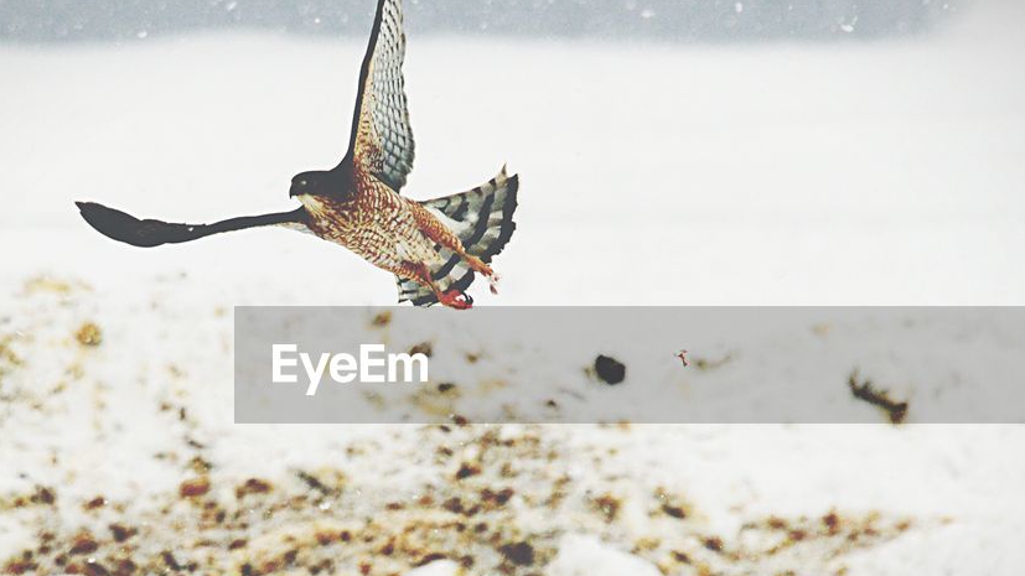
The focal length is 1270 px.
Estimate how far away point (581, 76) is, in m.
1.34
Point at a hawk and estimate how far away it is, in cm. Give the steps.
Position in the image: (374, 180)
Endpoints: (76, 205), (513, 186)
Apparent size = sqrt((513 - 76)^2 + (205 - 186)^2) = 437 px
Physical size ≈ 45.0 cm
Distance = focal length * physical size / apparent size = 1270 * 45.0 / 437 = 130.8 cm
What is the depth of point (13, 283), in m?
1.31
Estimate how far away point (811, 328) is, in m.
1.32
